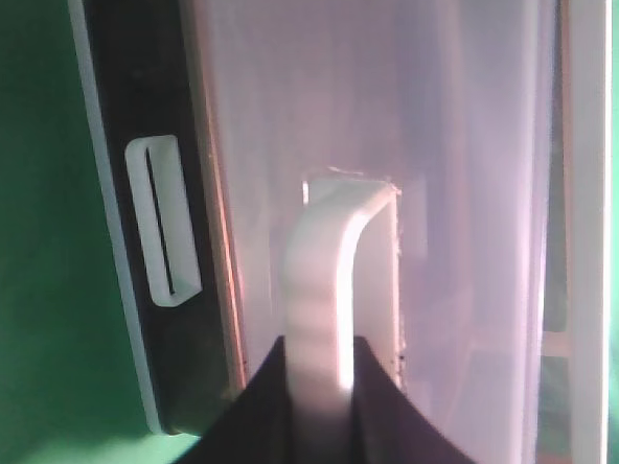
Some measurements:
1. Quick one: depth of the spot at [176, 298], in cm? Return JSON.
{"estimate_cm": 32.8}
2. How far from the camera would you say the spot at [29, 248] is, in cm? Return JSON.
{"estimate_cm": 31.6}
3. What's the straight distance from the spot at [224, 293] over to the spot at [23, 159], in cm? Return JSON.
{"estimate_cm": 14.4}
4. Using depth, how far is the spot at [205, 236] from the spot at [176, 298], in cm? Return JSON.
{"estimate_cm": 4.3}
